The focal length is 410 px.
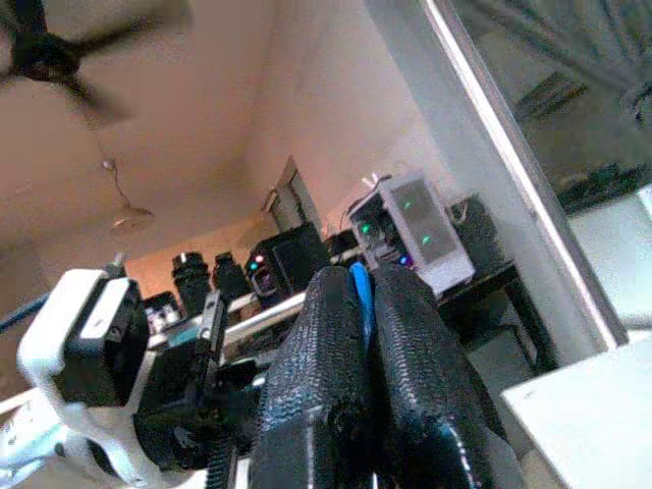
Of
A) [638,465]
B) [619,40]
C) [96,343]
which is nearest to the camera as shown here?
[96,343]

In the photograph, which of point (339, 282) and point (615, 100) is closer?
point (339, 282)

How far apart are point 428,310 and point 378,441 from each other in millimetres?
25

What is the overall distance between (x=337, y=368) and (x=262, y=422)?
0.044ft

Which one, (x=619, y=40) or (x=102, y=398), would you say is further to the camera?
(x=619, y=40)

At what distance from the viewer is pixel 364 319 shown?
2.98 inches

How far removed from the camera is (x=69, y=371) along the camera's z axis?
0.157 m

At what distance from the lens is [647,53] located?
1.048 meters

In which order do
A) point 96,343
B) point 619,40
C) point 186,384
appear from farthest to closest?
point 619,40 > point 186,384 > point 96,343

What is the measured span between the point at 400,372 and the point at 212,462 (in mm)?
170

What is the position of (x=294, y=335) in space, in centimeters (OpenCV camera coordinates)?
(-0.5, 1.6, 6.9)

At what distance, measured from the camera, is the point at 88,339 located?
0.156m

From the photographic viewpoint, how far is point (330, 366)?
62 mm

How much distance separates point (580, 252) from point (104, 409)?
5.252 feet

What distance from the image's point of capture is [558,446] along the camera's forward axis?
0.358 m

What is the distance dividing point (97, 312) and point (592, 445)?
384 mm

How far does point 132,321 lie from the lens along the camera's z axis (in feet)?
0.600

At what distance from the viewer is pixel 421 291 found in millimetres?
82

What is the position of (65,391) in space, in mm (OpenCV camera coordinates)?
(-103, 60, 163)

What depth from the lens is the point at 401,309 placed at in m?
0.073

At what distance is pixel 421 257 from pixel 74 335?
116.9 cm

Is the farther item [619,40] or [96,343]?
[619,40]

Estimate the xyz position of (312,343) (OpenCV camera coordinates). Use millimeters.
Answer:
(-2, 16, 65)
